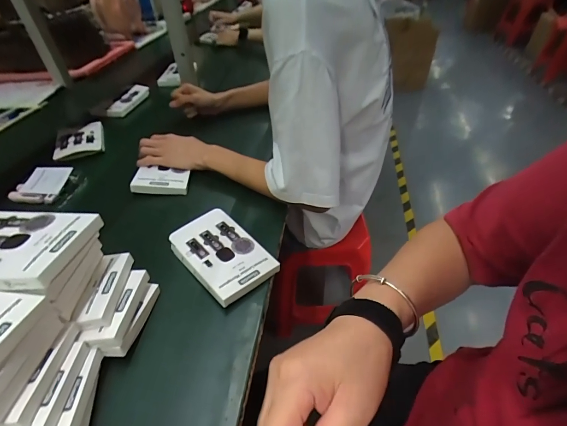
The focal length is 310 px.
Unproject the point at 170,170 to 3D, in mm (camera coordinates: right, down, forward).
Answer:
(-229, -86, 638)

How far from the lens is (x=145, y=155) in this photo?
0.648 m

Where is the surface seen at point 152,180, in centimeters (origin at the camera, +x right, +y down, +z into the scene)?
(-25.3, -6.3, 60.8)

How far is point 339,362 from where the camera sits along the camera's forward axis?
0.694ft

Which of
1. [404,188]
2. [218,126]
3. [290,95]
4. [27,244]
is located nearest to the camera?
[27,244]

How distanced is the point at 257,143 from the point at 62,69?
0.664 m

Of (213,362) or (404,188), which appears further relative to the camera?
(404,188)

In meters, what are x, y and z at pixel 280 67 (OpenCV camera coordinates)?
(-0.005, -0.220, 0.476)

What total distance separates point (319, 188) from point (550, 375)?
382 millimetres

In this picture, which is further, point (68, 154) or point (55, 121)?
point (55, 121)

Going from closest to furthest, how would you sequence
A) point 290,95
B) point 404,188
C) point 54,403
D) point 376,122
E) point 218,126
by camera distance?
point 54,403
point 290,95
point 376,122
point 218,126
point 404,188

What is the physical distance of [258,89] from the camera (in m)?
0.848

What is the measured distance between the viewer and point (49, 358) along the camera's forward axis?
0.320 metres

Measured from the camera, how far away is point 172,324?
1.373ft

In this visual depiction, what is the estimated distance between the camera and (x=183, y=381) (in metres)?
0.371

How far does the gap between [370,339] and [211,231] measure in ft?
1.151

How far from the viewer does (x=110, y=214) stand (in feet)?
2.101

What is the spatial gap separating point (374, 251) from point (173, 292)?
1339 mm

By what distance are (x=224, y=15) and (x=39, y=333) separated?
4.427ft

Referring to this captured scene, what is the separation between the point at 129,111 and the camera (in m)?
0.893

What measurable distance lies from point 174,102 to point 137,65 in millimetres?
762

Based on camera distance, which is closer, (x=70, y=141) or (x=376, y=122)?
(x=376, y=122)

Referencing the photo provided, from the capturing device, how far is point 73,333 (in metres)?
0.353
